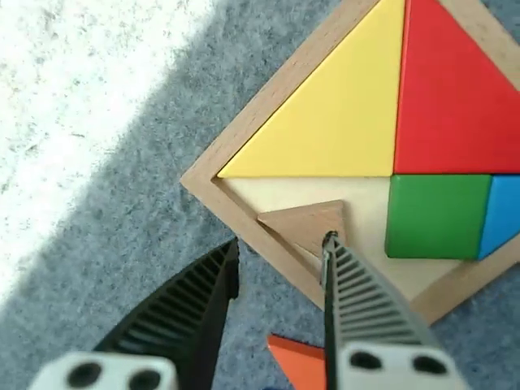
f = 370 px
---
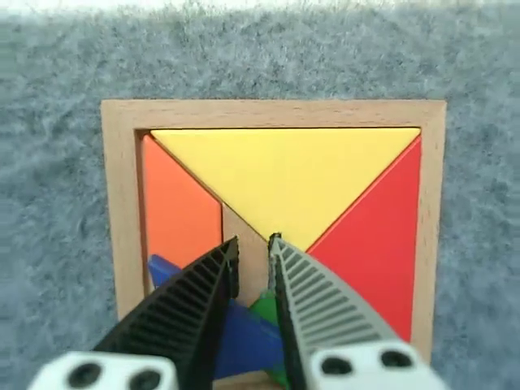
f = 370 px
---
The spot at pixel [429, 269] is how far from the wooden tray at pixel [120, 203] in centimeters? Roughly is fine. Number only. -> 12
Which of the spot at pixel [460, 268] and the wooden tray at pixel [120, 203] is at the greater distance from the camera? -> spot at pixel [460, 268]
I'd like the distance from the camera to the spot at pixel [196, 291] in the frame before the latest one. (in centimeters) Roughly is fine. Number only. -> 10
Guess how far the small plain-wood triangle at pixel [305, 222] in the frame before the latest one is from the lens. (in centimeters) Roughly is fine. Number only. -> 15
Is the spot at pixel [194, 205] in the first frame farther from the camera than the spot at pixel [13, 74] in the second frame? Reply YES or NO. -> YES
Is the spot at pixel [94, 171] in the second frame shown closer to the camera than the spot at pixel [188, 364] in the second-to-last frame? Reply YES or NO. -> NO
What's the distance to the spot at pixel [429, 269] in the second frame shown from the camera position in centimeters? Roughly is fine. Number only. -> 14
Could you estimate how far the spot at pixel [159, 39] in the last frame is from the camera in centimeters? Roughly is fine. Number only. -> 13
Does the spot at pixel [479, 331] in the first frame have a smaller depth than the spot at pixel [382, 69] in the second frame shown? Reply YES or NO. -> NO
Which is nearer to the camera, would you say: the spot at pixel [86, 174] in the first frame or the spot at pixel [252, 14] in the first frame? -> spot at pixel [252, 14] in the first frame
